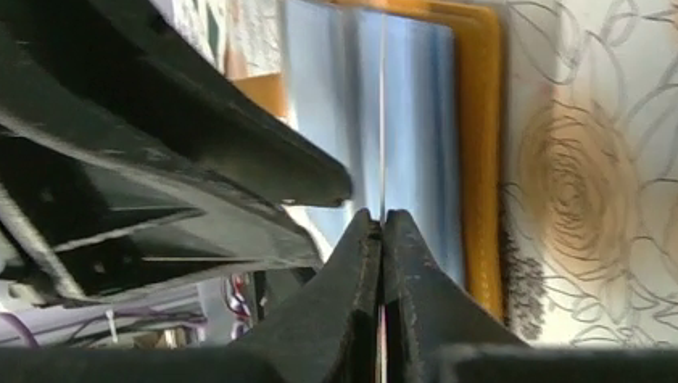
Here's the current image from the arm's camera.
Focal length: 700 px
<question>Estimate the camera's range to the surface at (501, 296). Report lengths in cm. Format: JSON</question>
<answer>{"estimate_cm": 18.2}</answer>
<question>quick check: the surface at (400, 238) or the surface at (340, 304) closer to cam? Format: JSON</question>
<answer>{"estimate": "surface at (340, 304)"}</answer>
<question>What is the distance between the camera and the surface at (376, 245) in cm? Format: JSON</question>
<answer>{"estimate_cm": 11.9}</answer>
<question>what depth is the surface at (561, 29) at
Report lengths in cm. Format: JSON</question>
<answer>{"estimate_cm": 13.8}</answer>
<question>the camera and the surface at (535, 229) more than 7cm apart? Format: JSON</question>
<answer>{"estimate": true}</answer>
